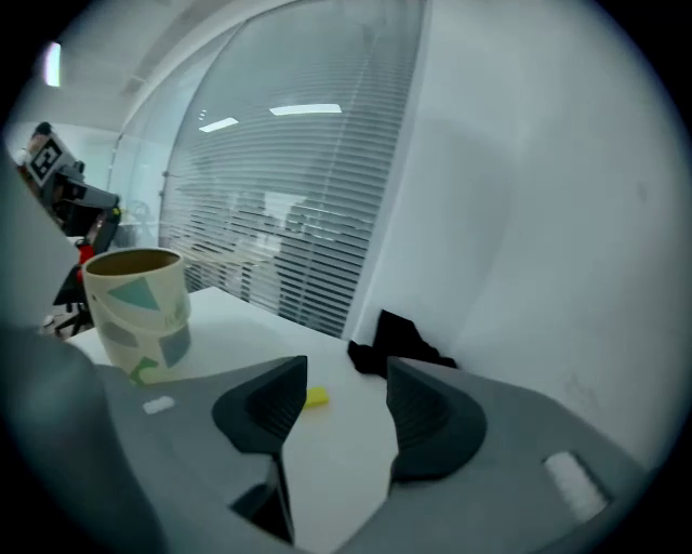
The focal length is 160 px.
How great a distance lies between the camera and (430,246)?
33.7cm

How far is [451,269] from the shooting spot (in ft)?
1.08

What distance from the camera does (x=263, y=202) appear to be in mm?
468

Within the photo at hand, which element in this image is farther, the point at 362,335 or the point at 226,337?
the point at 362,335

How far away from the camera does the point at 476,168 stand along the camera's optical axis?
10.66 inches

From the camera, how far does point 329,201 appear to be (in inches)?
17.57

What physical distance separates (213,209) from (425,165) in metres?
0.71

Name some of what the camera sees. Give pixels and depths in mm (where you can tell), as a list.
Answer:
- yellow block [316,399]: 221 mm
- container [135,307]

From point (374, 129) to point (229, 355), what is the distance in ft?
2.19

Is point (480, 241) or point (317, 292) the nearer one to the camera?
point (480, 241)

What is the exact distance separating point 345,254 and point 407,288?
18.8 centimetres

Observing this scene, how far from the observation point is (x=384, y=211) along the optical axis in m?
0.36

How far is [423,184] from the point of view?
0.32 metres

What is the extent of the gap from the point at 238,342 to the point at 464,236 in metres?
0.55

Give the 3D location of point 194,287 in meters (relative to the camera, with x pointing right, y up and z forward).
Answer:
(-0.701, -0.048, 0.594)

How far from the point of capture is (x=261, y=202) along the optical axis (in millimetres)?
469

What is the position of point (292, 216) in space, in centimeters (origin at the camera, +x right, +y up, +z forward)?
(-16.3, 18.2, 46.8)
